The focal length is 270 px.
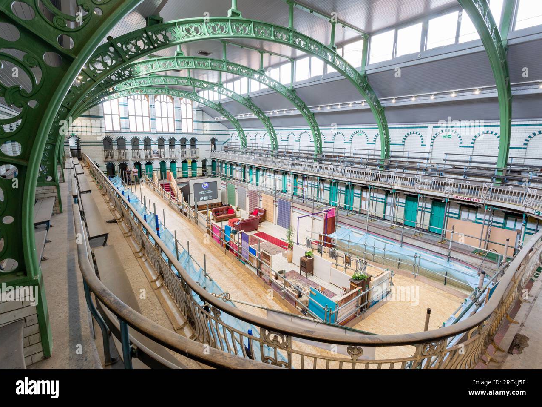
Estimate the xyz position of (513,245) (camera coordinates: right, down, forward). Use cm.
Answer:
(1108, 193, 1253)

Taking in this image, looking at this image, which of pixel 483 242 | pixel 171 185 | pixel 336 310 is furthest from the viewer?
pixel 171 185

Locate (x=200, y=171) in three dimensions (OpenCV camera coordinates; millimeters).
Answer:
(-10027, -4502, 38834)

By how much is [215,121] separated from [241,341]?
40.4 m

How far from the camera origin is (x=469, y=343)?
2349 mm

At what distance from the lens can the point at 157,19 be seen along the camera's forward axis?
31.7ft

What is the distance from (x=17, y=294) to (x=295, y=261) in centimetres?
1116

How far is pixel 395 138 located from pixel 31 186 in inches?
788

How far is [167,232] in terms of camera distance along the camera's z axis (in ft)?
34.0

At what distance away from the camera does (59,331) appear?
2260 mm

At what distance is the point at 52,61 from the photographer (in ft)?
30.3

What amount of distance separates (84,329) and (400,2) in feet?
50.4

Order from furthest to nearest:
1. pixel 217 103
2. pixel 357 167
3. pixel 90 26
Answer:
pixel 217 103 > pixel 357 167 > pixel 90 26

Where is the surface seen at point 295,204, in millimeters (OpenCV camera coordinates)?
(1711, 72, 19017)

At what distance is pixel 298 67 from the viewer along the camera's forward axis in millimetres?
20626

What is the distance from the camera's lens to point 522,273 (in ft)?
11.7

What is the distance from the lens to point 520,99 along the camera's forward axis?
40.7 ft

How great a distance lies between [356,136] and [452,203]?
31.1 feet

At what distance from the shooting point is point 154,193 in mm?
24053

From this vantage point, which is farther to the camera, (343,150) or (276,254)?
(343,150)

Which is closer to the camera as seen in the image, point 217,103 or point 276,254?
point 276,254

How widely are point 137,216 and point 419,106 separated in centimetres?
1679

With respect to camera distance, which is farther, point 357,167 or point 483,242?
point 357,167
